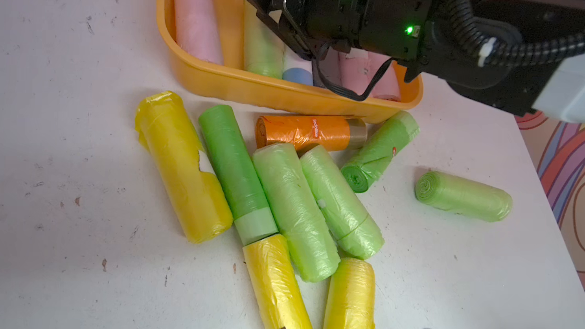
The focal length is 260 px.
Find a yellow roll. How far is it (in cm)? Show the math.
Location: (164, 126)
Edges: (149, 97), (214, 236)
Span in pixels = √((214 − 149)² + (236 − 97)²) = 153 px
True span ≈ 14.3 cm
Depth = focal length × true span / span in pixels = 260 × 14.3 / 153 = 24.3 cm
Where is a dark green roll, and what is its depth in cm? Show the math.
Location: (232, 166)
Edges: (211, 107), (260, 239)
Span in pixels = √((260 − 211)² + (239 − 107)²) = 141 px
True span ≈ 14.4 cm
Depth = focal length × true span / span in pixels = 260 × 14.4 / 141 = 26.6 cm
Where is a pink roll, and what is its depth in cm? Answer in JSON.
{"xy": [198, 39], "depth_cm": 29.4}
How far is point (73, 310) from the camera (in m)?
0.228
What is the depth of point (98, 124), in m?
0.278
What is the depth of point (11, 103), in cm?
25.5
